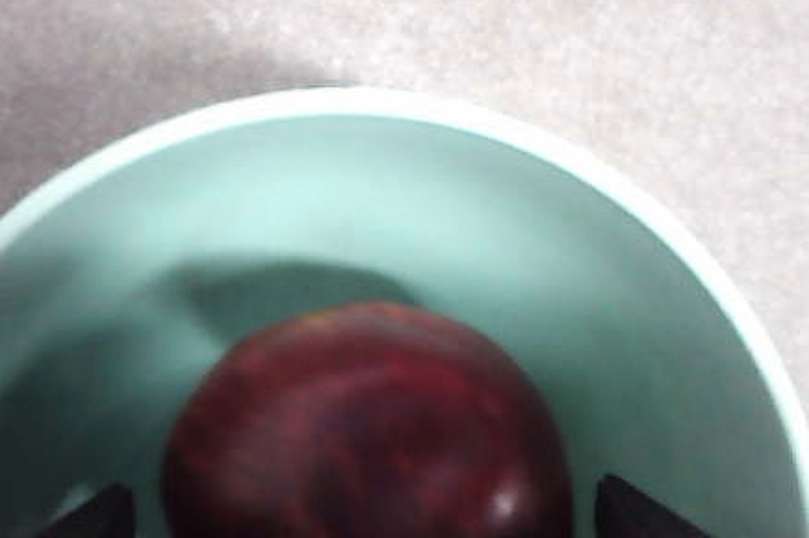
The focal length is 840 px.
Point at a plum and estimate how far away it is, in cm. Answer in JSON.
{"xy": [372, 520], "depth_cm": 9.6}
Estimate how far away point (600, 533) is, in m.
0.122
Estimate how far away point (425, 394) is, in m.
0.104
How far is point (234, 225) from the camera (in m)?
0.129
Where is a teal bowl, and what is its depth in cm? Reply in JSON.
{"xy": [4, 282], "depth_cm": 10.5}
